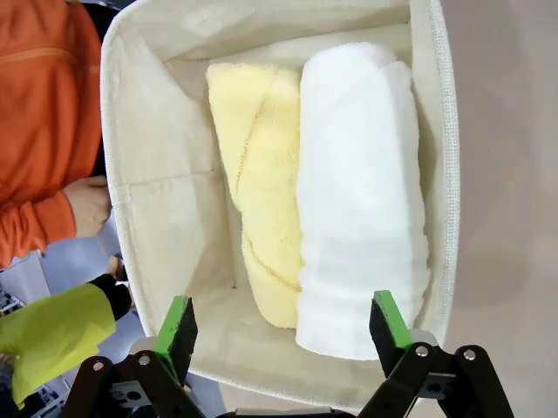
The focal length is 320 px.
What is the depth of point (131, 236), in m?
0.23
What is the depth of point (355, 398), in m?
0.18
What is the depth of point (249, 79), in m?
0.22
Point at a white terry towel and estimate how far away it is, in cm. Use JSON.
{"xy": [361, 206], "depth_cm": 18.6}
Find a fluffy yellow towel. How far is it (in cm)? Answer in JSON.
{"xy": [255, 99], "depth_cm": 22.7}
